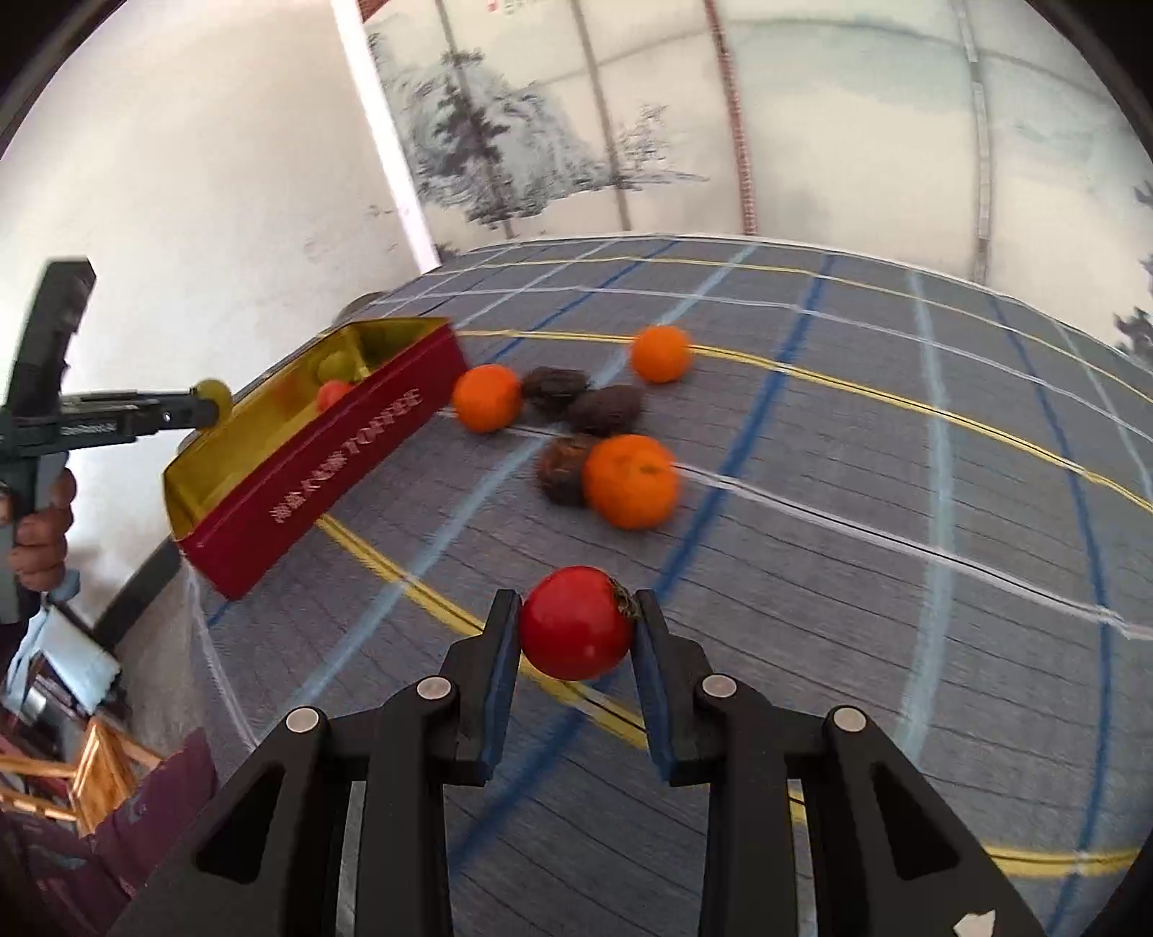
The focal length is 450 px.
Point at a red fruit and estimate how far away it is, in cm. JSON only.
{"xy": [578, 616], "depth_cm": 10.6}
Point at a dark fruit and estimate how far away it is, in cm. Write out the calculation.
Position in the image: (610, 411)
Edge pixels: (567, 410), (641, 410)
Size in the image = 641 − 567 = 74 px
True size ≈ 3.6 cm
Distance from the camera = focal length × true size / size in the image = 450 × 3.6 / 74 = 21.9 cm
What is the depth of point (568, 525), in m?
0.19
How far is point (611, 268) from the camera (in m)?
0.46
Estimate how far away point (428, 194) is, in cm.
146.1
